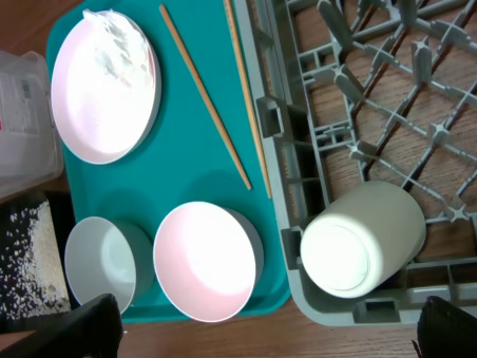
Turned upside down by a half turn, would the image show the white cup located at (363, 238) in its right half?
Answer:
no
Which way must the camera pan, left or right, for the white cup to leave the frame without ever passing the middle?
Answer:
left
